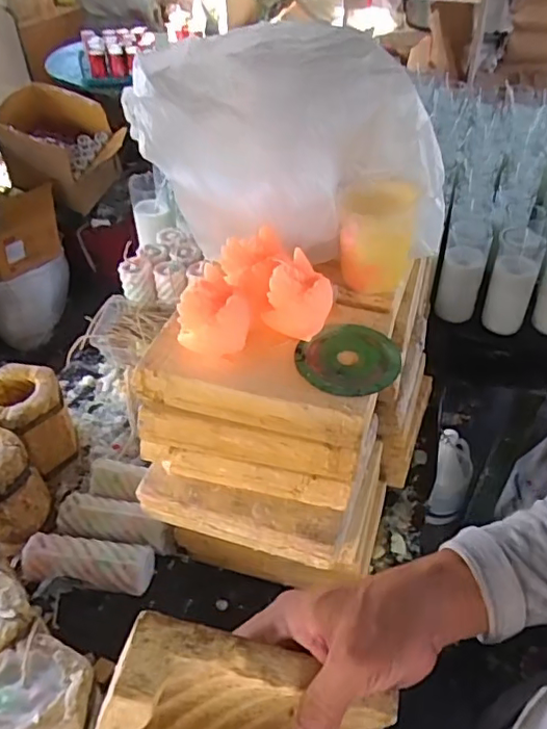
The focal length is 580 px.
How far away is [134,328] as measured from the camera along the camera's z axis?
91.1cm

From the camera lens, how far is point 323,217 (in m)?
0.558

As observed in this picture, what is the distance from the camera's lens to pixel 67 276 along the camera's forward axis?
2.090 m

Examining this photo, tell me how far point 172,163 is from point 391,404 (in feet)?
1.131

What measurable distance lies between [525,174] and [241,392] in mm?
967

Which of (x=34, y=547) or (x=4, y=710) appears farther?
(x=34, y=547)

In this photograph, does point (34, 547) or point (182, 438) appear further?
point (34, 547)

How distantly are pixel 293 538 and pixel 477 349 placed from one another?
61.4 centimetres

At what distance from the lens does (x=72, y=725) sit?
1.458 ft

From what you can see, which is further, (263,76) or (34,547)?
(34,547)

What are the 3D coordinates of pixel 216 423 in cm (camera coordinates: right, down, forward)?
(-5.0, 5.3, 52.1)

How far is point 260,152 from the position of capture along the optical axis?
0.500 metres

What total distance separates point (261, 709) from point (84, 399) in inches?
25.75

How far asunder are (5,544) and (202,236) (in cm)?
42.2

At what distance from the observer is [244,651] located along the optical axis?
0.328 meters

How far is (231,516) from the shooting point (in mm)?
561

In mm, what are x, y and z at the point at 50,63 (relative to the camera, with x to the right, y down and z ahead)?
(-871, -1177, 2315)

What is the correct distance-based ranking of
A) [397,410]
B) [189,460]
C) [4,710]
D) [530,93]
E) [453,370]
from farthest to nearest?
[530,93]
[453,370]
[397,410]
[189,460]
[4,710]

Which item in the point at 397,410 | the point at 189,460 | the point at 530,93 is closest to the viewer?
the point at 189,460

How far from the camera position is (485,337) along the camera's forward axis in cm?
100.5

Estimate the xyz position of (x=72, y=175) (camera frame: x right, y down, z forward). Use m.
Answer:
(-0.661, -0.624, 1.948)

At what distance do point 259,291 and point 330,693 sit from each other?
0.341 meters

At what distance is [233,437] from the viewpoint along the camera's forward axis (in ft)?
1.724
